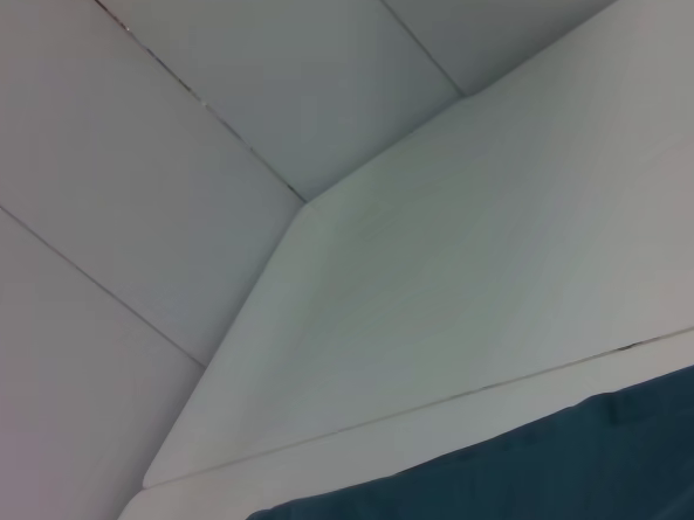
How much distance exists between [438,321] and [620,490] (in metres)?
0.27

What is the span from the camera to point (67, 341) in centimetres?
92.2

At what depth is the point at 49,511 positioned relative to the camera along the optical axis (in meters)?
0.87

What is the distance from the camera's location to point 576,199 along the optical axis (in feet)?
1.98

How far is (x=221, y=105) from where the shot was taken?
43.55 inches

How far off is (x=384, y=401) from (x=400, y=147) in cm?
51.6

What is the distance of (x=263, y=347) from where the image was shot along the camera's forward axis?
922 mm

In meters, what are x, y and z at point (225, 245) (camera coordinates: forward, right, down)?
(1.111, -0.191, -0.022)

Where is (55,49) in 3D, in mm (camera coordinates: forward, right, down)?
(987, -401, -290)

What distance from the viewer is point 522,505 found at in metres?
0.42

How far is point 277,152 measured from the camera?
1.15 m

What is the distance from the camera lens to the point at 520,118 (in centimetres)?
79.8

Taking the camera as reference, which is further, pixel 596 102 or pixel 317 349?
pixel 317 349

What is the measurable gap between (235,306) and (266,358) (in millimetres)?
233

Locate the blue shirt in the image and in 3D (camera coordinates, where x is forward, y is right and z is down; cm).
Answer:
[526, 487], at (42.3, 10.6, 13.6)

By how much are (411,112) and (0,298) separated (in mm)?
595

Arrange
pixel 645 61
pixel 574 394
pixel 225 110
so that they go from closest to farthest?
pixel 574 394 < pixel 645 61 < pixel 225 110

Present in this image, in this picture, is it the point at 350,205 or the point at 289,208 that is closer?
the point at 350,205
